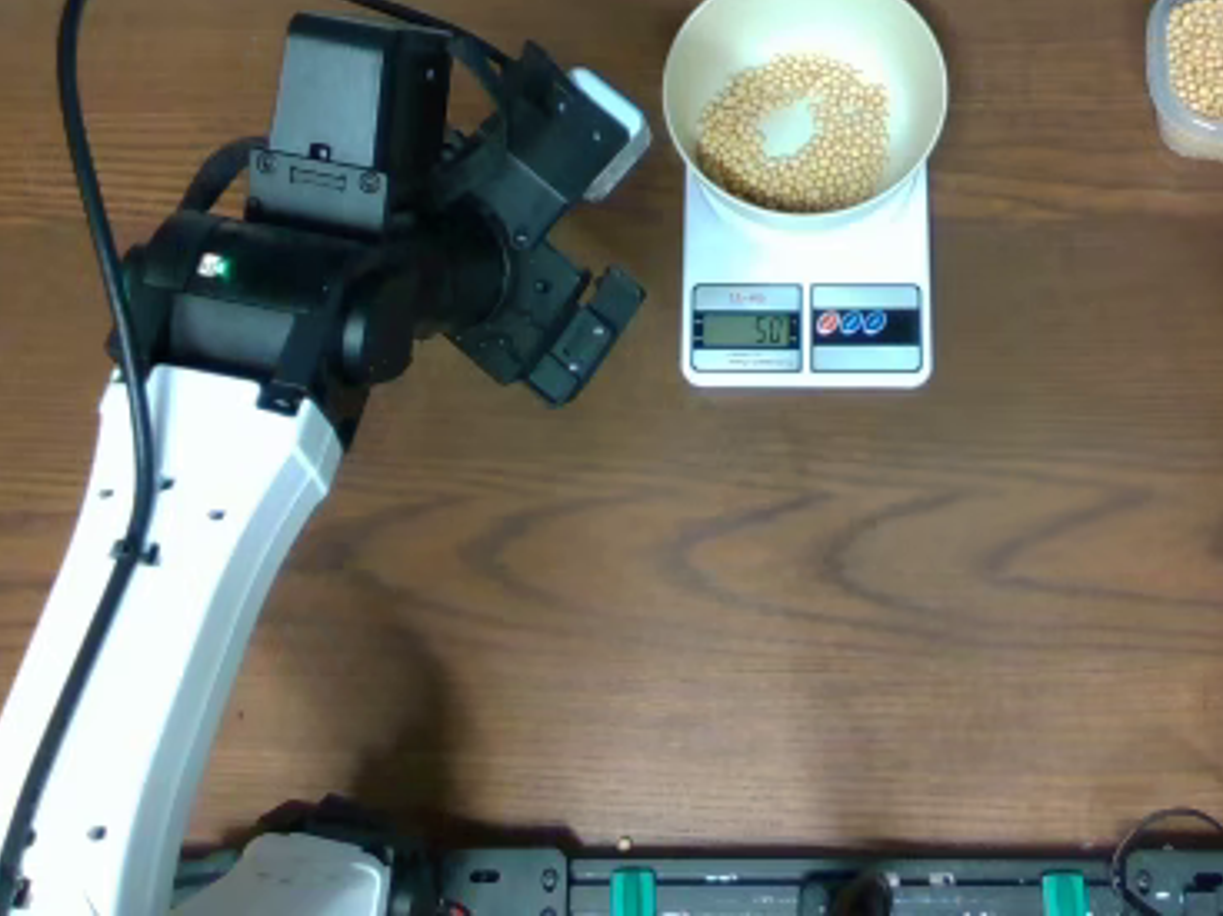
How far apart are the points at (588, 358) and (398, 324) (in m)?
0.149
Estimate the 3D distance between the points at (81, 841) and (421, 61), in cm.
27.8
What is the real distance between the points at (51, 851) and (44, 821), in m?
0.008
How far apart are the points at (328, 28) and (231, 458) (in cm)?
15.7
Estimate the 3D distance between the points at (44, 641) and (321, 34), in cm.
21.6
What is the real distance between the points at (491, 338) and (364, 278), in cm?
15.8
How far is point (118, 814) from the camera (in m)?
0.411
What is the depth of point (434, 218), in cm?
60.5
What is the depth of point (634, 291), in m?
0.656
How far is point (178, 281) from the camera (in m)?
0.481
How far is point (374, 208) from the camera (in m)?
0.530
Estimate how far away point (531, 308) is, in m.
0.645
